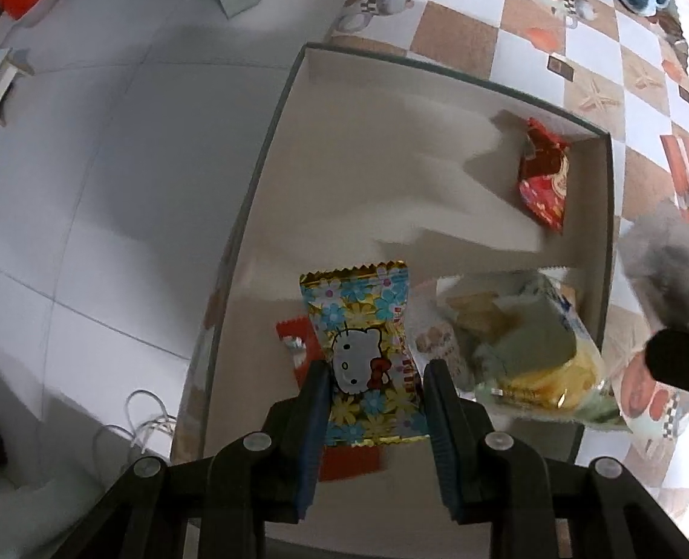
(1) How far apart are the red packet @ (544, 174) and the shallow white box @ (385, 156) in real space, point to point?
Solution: about 9.8 cm
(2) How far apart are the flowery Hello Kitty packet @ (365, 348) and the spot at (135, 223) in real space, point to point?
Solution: about 91.7 cm
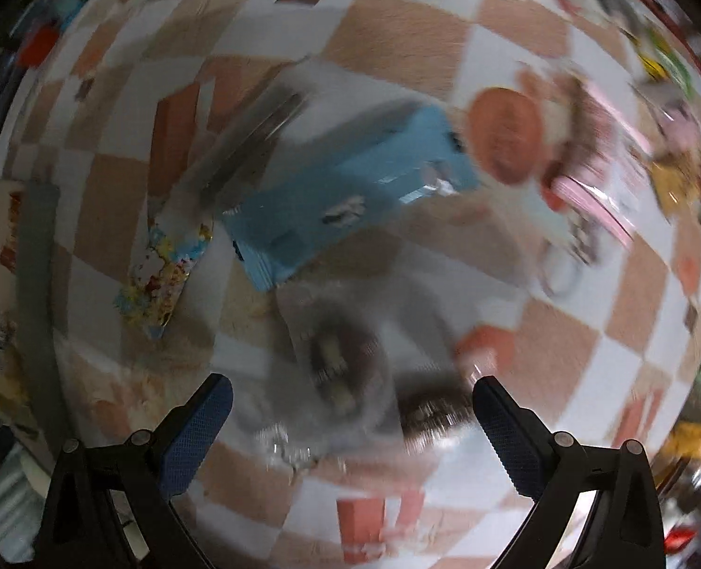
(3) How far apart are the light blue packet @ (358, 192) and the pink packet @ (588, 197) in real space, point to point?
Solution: about 11.3 cm
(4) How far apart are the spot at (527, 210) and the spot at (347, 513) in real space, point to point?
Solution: about 19.8 cm
